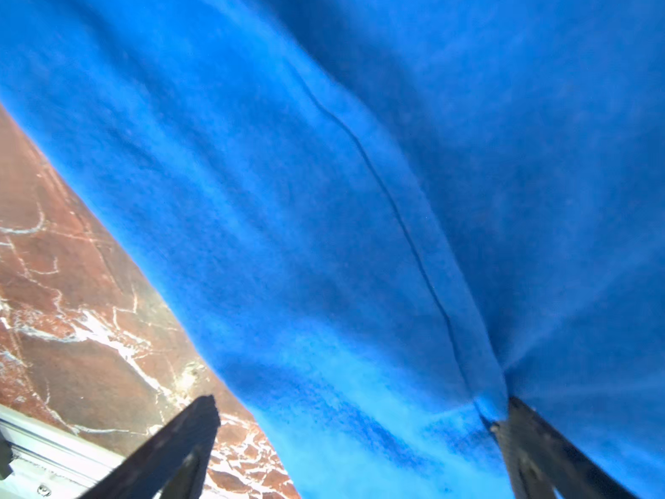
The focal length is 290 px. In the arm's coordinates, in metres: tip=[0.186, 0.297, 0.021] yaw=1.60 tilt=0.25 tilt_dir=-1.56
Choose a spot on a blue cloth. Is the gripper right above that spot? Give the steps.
Blue cloth: pixel (401, 226)
Where the gripper would land: (353, 397)
Offset right in the picture ≈ 0.011 m
Offset up in the picture ≈ 0.058 m
Picture right, in the arm's axes = (cos(yaw), sin(yaw)) = (cos(1.60), sin(1.60)) = (-0.029, 1.000)
Picture up, in the arm's axes = (-sin(yaw), cos(yaw)) = (-1.000, -0.029)
Move = offset right · picture right + offset up · picture up = 0.011 · (-0.029, 1.000) + 0.058 · (-1.000, -0.029) = (-0.058, 0.009) m
New position = tip + move = (0.186, 0.297) + (-0.058, 0.009) = (0.128, 0.306) m
Length of the move = √((-0.058)² + 0.009²) = 0.059 m
Lined up (within 0.02 m)? 0.059 ≥ 0.02, so no
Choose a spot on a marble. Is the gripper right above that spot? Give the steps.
Marble: pixel (73, 346)
Where the gripper would land: (353, 397)
Offset right in the picture ≈ -0.138 m
Offset up in the picture ≈ -0.013 m (as if seen from straight overhead; perspective puts the point's pixel above the landing spot)
Picture right, in the arm's axes = (cos(yaw), sin(yaw)) = (cos(1.60), sin(1.60)) = (-0.029, 1.000)
Picture up, in the arm's axes = (-sin(yaw), cos(yaw)) = (-1.000, -0.029)
Move = offset right · picture right + offset up · picture up = -0.138 · (-0.029, 1.000) + (-0.013) · (-1.000, -0.029) = (0.017, -0.138) m
New position = tip + move = (0.186, 0.297) + (0.017, -0.138) = (0.203, 0.159) m
Length of the move = √(0.017² + (-0.138)²) = 0.139 m
Lined up (within 0.02 m)? 0.139 ≥ 0.02, so no
